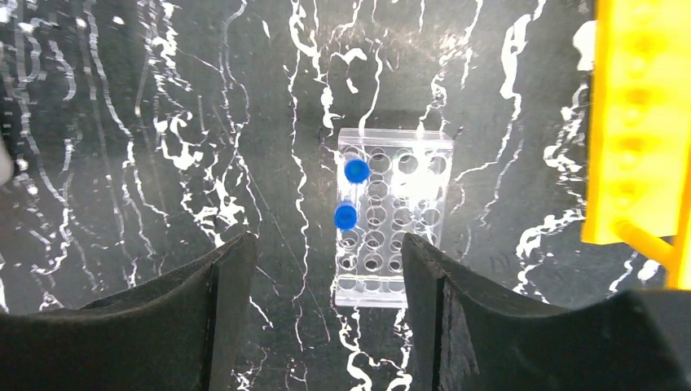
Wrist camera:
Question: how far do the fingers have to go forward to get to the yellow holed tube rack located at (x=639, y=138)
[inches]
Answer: 4 in

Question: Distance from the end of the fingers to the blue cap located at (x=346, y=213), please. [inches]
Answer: 2 in

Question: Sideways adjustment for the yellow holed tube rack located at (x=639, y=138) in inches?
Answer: 8 in to the right

